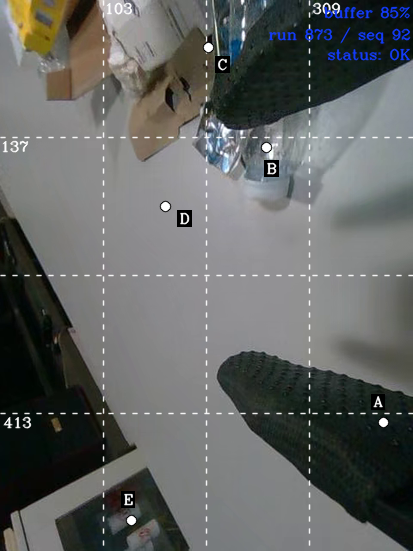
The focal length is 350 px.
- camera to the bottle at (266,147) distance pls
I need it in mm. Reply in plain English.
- From the viewpoint of this photo, the bottle at (266,147) is 244 mm away.
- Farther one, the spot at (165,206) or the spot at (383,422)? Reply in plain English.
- Of the spot at (165,206) and the spot at (383,422), the one with the larger depth is the spot at (165,206).
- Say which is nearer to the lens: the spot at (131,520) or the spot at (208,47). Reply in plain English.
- In this photo, of the spot at (131,520) and the spot at (208,47), the one closer to the camera is the spot at (208,47).
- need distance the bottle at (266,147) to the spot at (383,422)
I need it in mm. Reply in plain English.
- The estimated distance from the spot at (383,422) to the bottle at (266,147) is 216 mm.
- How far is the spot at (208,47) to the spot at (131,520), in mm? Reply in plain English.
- The spot at (131,520) lies at a distance from the spot at (208,47) of about 997 mm.
